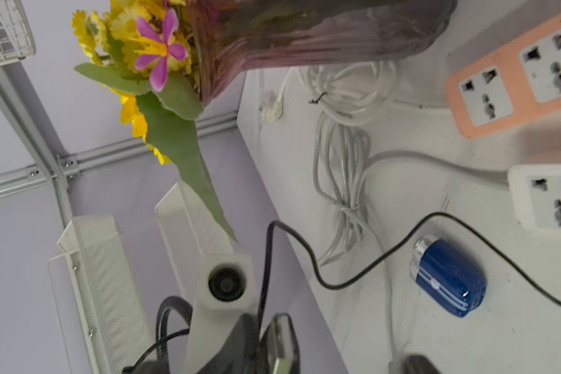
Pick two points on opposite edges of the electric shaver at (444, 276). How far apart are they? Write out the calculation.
Actual span ≈ 5.3 cm
Edges: (428, 294), (466, 253)
Span in pixels = √((466 − 428)² + (294 − 253)²) = 56 px
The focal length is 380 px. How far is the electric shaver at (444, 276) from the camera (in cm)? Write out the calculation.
Distance = focal length × actual span ÷ span in pixels = 380 × 5.3 ÷ 56 = 36.0 cm
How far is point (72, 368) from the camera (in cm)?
64.5
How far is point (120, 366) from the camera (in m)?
0.643
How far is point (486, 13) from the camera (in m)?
0.286
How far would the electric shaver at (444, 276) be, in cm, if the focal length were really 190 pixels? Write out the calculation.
Distance = focal length × actual span ÷ span in pixels = 190 × 5.3 ÷ 56 = 18.0 cm
